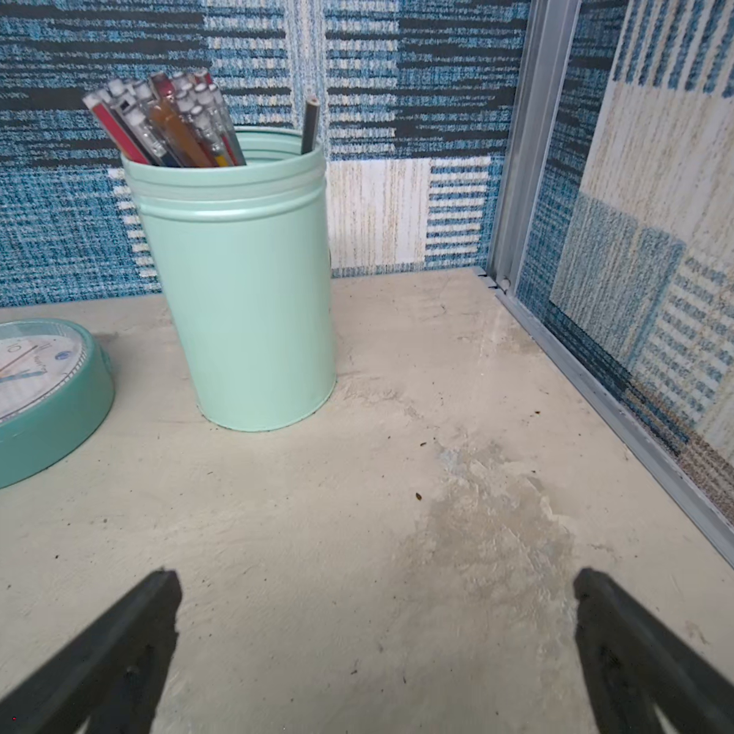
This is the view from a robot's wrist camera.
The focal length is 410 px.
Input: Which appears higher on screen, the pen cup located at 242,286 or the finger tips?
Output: the pen cup located at 242,286
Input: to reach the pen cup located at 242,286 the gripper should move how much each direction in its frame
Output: left by 7.5 cm, then up by 2.3 cm, then forward by 15.6 cm
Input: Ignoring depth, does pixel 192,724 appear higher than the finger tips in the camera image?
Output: no
